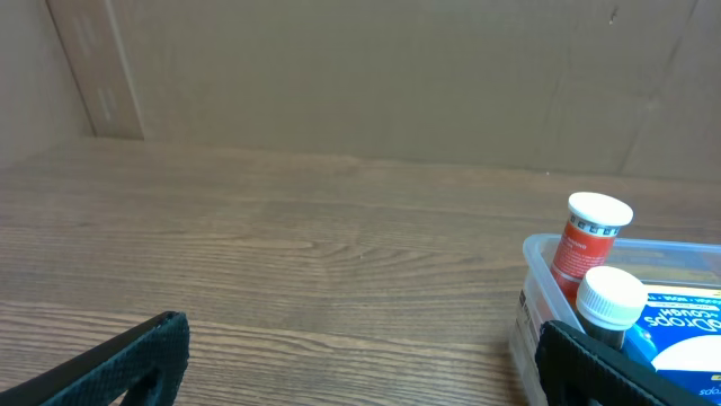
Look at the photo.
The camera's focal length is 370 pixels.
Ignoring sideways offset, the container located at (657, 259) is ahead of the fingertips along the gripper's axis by 14.6 cm.
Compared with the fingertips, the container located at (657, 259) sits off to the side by 21.3 cm right.
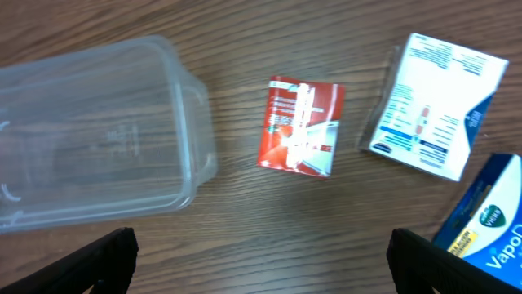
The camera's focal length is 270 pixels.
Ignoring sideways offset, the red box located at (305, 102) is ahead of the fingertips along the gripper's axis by 16.9 cm.
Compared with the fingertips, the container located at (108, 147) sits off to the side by 18.1 cm left.
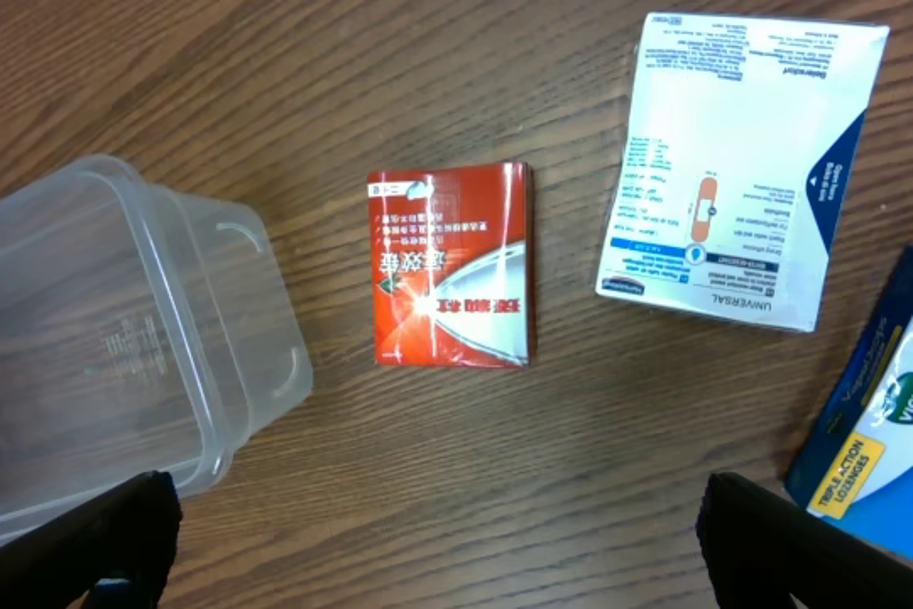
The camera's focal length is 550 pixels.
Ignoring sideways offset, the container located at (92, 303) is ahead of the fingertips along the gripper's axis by 23.0 cm.
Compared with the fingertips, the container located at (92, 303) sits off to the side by 20.9 cm left.
